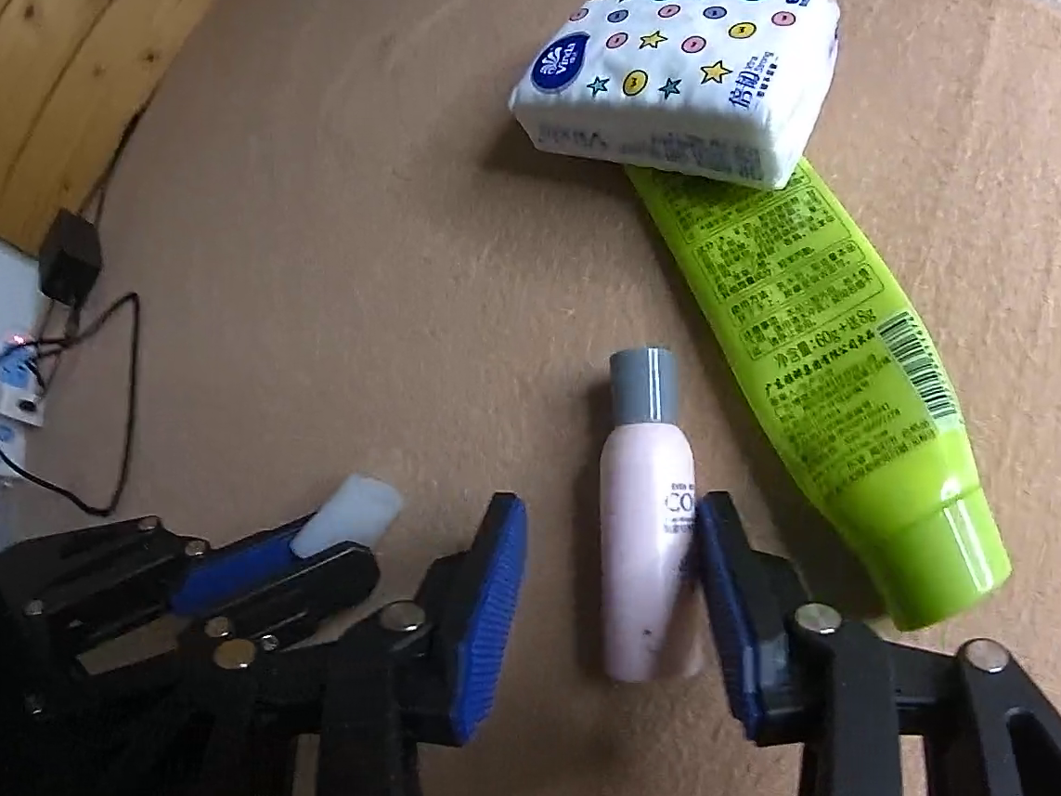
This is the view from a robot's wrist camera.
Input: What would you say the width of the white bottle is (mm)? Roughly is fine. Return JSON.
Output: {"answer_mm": 19}
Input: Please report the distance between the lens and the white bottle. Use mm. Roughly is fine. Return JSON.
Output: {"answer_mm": 114}
